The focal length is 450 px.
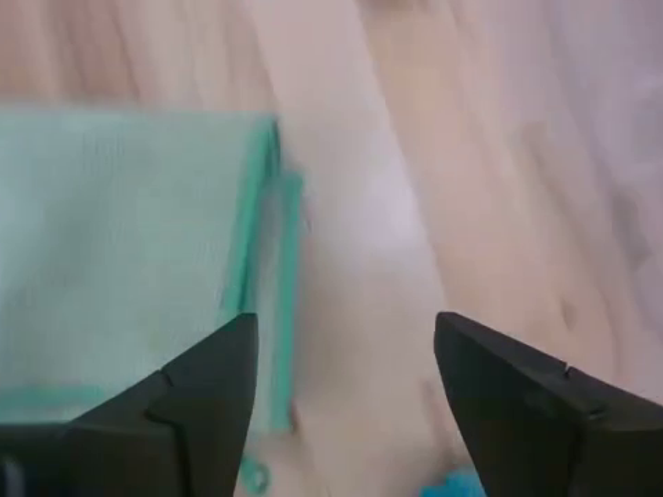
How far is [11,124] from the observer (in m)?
0.167

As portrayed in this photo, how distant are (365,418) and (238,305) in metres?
0.066

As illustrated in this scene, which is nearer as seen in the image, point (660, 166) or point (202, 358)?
point (202, 358)

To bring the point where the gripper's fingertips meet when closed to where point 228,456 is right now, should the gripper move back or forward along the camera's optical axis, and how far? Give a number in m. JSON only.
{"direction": "back", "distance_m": 0.030}

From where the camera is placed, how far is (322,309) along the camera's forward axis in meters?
0.175

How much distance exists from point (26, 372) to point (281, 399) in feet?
0.323

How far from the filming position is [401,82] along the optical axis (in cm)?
18.0

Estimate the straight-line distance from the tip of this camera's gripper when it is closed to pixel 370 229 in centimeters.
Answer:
7.4

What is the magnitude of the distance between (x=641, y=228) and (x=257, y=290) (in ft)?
0.499

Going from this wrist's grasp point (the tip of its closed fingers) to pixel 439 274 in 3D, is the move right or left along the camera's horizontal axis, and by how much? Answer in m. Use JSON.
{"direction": "right", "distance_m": 0.038}

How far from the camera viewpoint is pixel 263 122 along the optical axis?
171 millimetres

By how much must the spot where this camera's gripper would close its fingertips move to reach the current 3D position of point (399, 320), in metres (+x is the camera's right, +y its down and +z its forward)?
(0.023, 0.009, 0.067)

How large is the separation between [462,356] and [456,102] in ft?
0.398

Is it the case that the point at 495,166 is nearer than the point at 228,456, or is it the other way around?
the point at 228,456

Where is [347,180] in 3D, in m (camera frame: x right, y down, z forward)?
(0.006, -0.027, 0.178)

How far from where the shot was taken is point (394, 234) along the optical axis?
178 millimetres

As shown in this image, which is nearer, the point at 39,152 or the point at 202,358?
the point at 202,358

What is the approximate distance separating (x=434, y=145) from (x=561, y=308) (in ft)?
0.265

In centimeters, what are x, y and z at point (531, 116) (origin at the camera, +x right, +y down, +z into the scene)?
(7.9, -5.2, 18.1)

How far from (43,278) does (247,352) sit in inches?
4.74

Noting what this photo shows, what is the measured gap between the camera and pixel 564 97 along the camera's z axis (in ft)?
0.598

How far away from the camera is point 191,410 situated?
2.41 inches

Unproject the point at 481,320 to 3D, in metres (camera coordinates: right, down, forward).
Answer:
(0.058, 0.028, 0.178)

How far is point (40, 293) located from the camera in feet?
0.541

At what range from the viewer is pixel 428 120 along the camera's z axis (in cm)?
18.0
